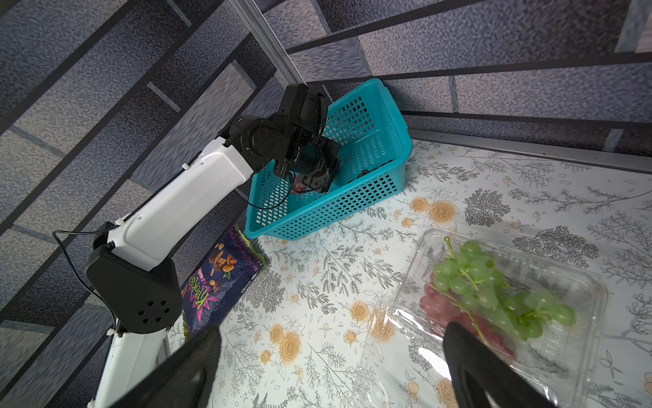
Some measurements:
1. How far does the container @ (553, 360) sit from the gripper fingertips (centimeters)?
29.4
